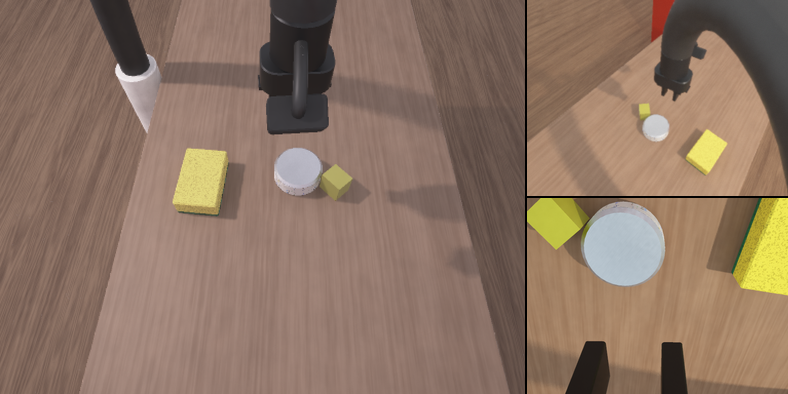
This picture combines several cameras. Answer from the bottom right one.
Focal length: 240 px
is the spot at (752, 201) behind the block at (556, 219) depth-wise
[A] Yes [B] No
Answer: A
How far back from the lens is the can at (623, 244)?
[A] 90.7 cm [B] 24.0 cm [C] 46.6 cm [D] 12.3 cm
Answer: B
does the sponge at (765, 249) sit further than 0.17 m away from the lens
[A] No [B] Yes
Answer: B
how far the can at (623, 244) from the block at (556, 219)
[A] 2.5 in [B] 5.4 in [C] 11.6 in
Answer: A
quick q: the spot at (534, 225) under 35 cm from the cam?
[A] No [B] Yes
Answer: B
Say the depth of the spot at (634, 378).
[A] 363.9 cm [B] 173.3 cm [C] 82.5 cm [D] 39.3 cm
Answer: D
